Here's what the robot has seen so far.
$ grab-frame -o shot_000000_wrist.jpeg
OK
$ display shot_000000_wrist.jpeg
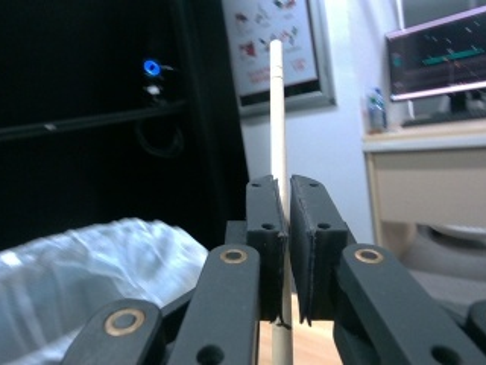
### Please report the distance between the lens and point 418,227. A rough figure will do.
In camera coordinates, point 418,227 has a depth of 7 feet.

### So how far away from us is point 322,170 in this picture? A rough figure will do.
Point 322,170 sits 5 feet from the camera.

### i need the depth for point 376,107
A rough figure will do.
From the lens, point 376,107 is about 5 feet away.

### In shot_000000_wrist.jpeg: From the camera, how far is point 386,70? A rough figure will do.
Point 386,70 is at a depth of 6 feet.

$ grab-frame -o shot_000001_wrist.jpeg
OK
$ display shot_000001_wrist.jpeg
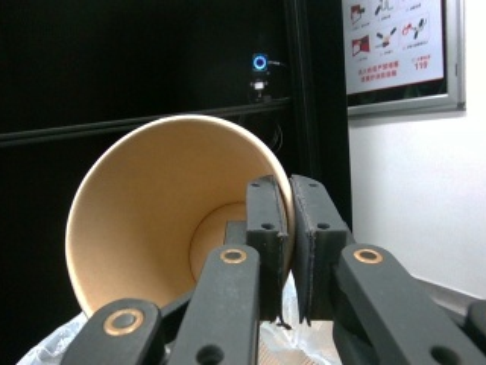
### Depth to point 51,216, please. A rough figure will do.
From where the picture was taken, point 51,216 is about 4 feet away.

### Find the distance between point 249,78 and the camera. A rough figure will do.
From the lens, point 249,78 is about 5 feet away.

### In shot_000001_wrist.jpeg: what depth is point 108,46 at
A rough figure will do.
Point 108,46 is at a depth of 4 feet.

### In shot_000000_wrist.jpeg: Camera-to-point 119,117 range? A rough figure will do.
From the look of it, point 119,117 is 5 feet from the camera.

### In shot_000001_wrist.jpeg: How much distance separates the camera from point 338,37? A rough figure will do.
Measured from the camera, point 338,37 is 5 feet away.

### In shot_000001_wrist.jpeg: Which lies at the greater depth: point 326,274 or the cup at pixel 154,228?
Comparing point 326,274 with the cup at pixel 154,228, the object at greater depth is the cup at pixel 154,228.

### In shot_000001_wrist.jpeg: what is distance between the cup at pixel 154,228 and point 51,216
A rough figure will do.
The distance from the cup at pixel 154,228 to point 51,216 is 4 feet.

